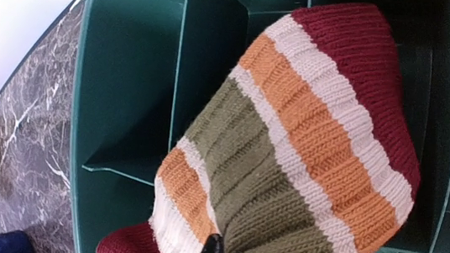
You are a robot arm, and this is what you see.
left or right: which way does the green bin at (125, 62) go to reach the striped sock at (310, 154)?
(A) left
(B) right
B
As seen in the frame, should the green bin at (125, 62) be carried up or down to reach the striped sock at (310, 154)?
(A) up
(B) down
B
Quick one: is the striped sock at (310, 154) closer to the lens than the green bin at (125, 62), or farther?
(A) farther
(B) closer
B
